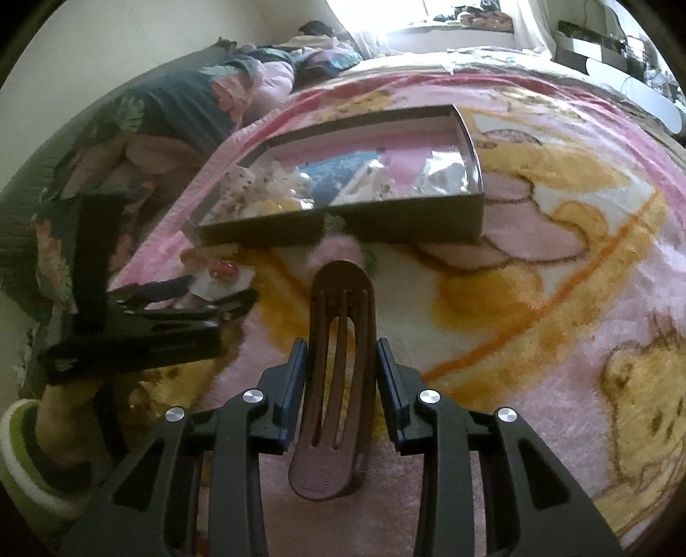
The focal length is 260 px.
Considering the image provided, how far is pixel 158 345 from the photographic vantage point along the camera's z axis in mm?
112

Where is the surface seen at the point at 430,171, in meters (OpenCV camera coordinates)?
(0.079, -0.096, 0.206)

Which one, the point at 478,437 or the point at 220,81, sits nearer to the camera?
the point at 478,437

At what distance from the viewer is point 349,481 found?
0.07m

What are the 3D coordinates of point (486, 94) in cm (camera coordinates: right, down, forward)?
(29.0, -37.1, 36.2)

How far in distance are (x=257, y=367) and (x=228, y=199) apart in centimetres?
21.6

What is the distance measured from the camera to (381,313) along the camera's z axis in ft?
0.51

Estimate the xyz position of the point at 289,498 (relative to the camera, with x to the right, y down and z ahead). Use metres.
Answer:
(-0.026, 0.111, 0.098)

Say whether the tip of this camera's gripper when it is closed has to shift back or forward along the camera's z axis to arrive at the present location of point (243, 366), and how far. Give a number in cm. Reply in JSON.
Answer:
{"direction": "forward", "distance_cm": 2.6}

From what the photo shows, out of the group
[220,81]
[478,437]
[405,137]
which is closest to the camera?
[478,437]

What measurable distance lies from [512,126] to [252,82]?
59.6cm

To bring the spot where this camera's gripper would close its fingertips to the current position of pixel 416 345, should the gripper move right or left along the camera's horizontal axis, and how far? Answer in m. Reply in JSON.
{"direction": "right", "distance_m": 0.040}

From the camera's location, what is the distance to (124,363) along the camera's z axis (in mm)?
100

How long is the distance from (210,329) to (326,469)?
9.3 centimetres

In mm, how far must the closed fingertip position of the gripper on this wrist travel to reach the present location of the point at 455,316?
67

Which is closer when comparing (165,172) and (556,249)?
(556,249)

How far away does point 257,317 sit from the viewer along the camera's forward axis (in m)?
0.18

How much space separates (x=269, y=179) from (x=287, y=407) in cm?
24.8

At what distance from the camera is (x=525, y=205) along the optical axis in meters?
0.18

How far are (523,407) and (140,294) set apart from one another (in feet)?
0.91

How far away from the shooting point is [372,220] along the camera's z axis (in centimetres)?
17.9

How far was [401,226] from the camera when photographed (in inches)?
7.00

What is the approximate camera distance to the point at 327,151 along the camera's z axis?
1.122 ft

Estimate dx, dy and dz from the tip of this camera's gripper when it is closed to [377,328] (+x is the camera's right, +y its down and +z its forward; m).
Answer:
(0.021, -0.009, 0.021)

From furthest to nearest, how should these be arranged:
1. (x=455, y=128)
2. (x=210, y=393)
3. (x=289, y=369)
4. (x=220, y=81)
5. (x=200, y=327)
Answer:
(x=220, y=81), (x=455, y=128), (x=210, y=393), (x=200, y=327), (x=289, y=369)

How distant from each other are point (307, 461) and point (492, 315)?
12.1 centimetres

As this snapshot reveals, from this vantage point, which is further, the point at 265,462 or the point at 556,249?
the point at 556,249
